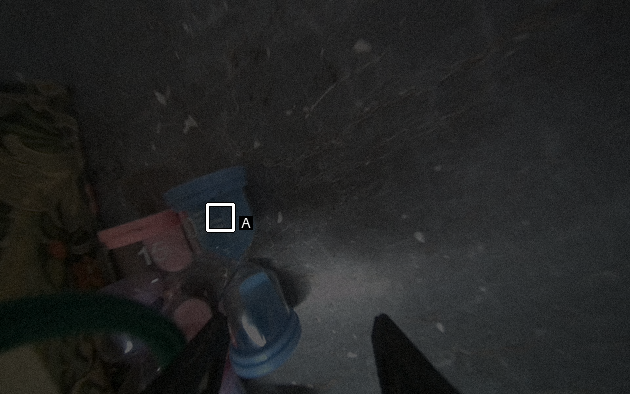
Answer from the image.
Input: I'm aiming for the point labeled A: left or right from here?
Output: Left.
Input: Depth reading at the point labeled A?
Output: 11.4 centimeters.
